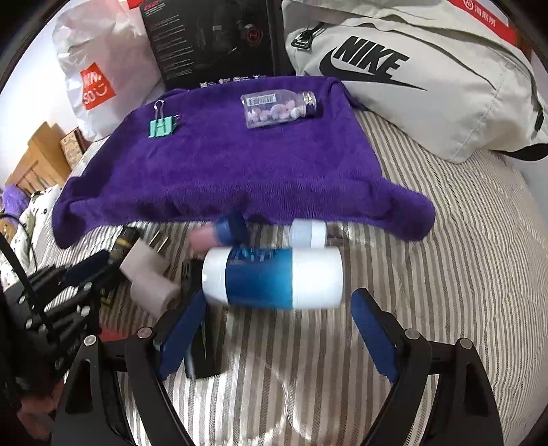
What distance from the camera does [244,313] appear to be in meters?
0.13

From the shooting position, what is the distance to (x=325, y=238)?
125mm

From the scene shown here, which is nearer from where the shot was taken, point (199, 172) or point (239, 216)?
point (239, 216)

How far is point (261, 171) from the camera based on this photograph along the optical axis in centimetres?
17.9

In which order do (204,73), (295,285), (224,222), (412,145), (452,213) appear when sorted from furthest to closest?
(204,73)
(412,145)
(452,213)
(224,222)
(295,285)

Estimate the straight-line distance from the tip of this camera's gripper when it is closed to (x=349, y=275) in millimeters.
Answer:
47

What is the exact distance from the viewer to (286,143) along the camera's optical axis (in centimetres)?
19.6

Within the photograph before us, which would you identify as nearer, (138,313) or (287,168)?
(138,313)

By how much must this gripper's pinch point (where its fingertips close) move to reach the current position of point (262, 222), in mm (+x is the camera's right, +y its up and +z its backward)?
(-13, 45, -26)

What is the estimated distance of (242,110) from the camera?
23.7cm

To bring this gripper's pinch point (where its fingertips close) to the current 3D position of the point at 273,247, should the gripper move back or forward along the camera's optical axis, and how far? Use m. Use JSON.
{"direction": "forward", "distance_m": 0.019}

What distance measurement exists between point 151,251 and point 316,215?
120 mm

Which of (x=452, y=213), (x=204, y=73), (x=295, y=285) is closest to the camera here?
(x=295, y=285)

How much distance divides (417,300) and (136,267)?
0.644 ft

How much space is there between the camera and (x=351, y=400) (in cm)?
9.1

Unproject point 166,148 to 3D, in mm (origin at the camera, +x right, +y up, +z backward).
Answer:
(-139, 106, -219)

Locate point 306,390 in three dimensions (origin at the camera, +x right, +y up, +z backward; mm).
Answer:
(16, -92, -98)

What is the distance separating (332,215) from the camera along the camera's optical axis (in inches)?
5.70

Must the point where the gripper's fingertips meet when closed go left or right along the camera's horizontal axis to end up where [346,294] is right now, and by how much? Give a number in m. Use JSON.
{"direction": "right", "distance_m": 0.043}

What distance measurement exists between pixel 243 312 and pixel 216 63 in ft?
1.20

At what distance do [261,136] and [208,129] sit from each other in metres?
0.07

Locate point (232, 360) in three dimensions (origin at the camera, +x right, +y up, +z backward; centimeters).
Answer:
(-2.8, -7.8, -11.1)

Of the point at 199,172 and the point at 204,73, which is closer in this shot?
the point at 199,172

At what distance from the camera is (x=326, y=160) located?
0.18m

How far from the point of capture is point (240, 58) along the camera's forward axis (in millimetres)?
251

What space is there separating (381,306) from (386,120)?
0.23m

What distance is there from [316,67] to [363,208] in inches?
9.11
